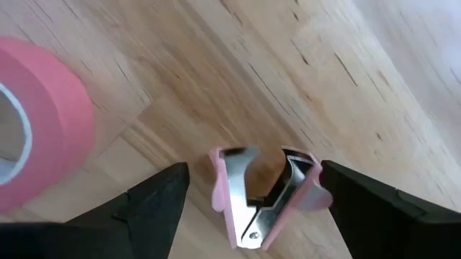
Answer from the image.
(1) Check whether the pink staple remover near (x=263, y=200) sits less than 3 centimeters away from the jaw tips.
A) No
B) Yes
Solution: B
